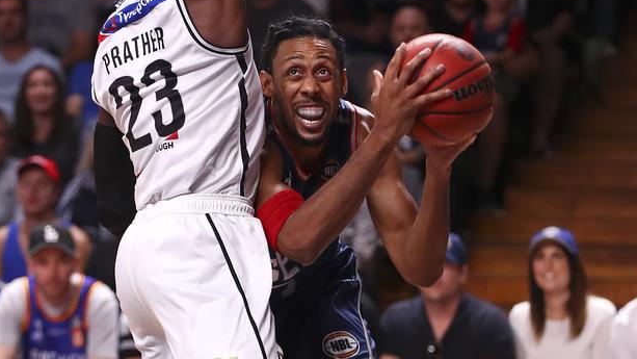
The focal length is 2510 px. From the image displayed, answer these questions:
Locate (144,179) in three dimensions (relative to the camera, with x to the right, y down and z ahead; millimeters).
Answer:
(-501, 0, 7238)

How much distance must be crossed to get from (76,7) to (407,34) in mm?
3170

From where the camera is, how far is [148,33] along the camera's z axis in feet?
23.7

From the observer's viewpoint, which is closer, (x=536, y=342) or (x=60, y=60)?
(x=536, y=342)

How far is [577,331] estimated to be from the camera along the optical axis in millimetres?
11929

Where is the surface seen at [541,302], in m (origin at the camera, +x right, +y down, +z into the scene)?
(1.08, 0.59, 12.09)

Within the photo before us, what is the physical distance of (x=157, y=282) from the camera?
22.5 feet

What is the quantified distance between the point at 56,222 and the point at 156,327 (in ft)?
23.5

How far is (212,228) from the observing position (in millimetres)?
6941

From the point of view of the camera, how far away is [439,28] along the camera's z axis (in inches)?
618

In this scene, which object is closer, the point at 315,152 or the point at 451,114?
the point at 451,114

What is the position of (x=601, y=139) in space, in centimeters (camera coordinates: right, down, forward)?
(193, -27, 1714)

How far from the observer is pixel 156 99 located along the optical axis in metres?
7.14

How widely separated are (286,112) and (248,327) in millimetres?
1117

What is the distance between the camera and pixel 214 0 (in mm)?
7012

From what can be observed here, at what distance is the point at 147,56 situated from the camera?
7199 millimetres

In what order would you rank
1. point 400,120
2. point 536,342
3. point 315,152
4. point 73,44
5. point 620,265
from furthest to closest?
point 73,44 > point 620,265 > point 536,342 > point 315,152 > point 400,120

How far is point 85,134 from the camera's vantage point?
15.9 metres

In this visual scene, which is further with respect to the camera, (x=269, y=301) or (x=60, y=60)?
(x=60, y=60)

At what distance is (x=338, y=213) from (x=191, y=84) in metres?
0.58

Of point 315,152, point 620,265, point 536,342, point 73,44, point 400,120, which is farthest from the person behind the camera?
point 73,44

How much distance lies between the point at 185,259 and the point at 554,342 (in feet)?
17.5

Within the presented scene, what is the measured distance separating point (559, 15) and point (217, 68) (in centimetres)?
1019
